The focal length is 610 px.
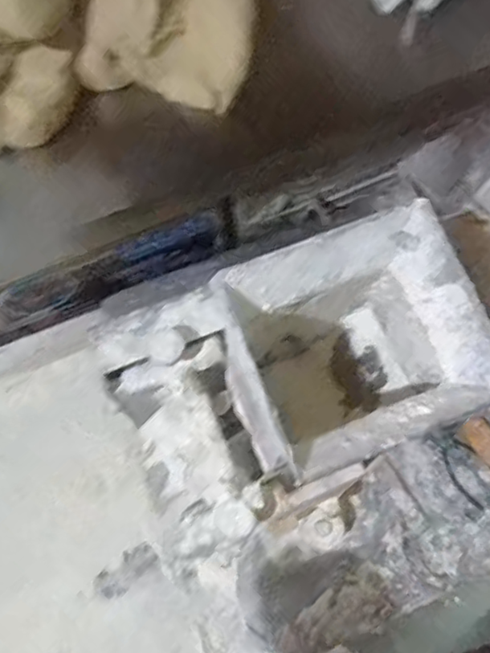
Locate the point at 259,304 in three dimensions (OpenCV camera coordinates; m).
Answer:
(0.008, -0.011, 0.325)

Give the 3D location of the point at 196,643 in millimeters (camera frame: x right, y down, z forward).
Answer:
(-50, 332, 624)

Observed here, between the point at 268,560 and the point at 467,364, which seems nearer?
the point at 467,364

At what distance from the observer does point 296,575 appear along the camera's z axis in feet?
1.943

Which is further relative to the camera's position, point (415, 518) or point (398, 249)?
point (415, 518)

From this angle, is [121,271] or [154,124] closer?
[154,124]

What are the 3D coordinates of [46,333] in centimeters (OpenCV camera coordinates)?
(-22.7, 1.0, 71.6)

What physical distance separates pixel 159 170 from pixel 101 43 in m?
0.125

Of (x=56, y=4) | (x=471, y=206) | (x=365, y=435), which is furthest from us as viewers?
(x=56, y=4)

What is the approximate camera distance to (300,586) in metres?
0.587

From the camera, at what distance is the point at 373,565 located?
0.588m

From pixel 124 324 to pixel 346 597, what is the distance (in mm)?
356

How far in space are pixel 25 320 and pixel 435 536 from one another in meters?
0.498

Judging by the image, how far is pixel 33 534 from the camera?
0.671 m

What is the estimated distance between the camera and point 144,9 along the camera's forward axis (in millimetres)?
568

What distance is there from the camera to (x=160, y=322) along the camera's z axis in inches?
16.71

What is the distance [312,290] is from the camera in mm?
332

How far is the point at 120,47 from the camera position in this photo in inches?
22.92

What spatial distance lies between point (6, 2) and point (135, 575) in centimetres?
55.2

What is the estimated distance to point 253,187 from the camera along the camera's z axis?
68.9cm

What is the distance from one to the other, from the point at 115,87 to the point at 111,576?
19.71 inches

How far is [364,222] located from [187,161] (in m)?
0.369

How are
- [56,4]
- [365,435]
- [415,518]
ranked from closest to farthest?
[365,435], [56,4], [415,518]
